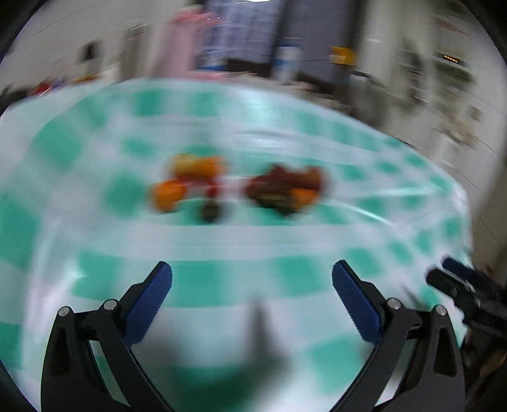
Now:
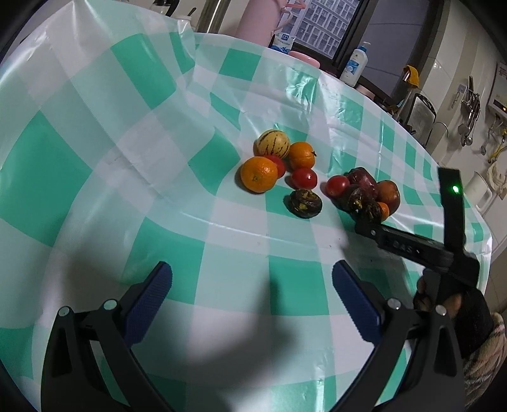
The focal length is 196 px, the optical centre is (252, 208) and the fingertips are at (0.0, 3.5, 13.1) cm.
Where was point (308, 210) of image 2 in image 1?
[217, 215]
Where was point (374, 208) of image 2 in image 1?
[296, 197]
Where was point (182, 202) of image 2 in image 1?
[103, 232]
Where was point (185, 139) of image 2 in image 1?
[99, 185]
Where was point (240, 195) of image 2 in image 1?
[154, 216]
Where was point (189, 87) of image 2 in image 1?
[105, 139]
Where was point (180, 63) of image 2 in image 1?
[93, 122]
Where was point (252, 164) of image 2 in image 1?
[156, 189]
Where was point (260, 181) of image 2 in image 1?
[165, 201]
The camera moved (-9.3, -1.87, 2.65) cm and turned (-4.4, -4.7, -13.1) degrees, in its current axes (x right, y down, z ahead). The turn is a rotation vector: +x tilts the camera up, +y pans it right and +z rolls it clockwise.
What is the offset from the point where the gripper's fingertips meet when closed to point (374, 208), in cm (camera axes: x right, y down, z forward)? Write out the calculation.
In image 1: (296, 197)
Lens distortion: too large to triangulate
Depth by eye ≈ 24.5 cm
Right of the camera ≈ 17.8 cm
Down from the camera ≈ -0.1 cm
From the fingertips = (right, down, depth) − fingertips = (17.8, -0.1, 24.5) − (0.0, 3.5, 13.1) = (17.8, -3.6, 11.4) cm
Is that point where the fingertips would close? no
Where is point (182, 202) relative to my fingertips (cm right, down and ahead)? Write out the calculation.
In image 1: (103, 232)
Lens distortion: too large to triangulate
Depth by eye ≈ 16.7 cm
Right of the camera ≈ -6.3 cm
Down from the camera ≈ -0.5 cm
From the fingertips = (right, down, depth) − fingertips = (-6.3, -0.5, 16.7) − (0.0, 3.5, 13.1) = (-6.3, -4.0, 3.6) cm
Is that point where the fingertips would close? no
